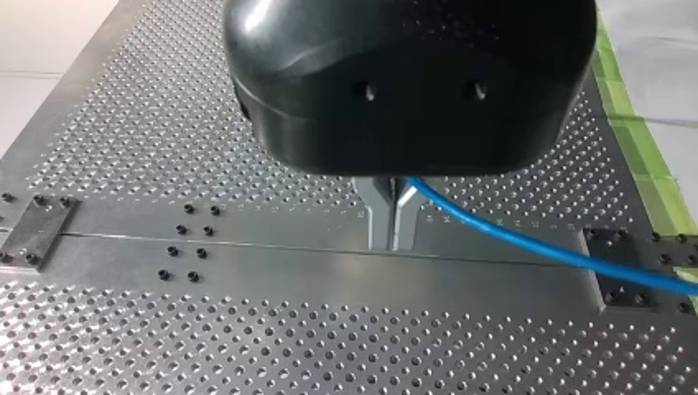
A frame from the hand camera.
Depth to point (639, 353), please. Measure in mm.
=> 472 mm.
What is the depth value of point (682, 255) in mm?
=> 547 mm.
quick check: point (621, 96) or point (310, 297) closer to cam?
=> Point (310, 297).
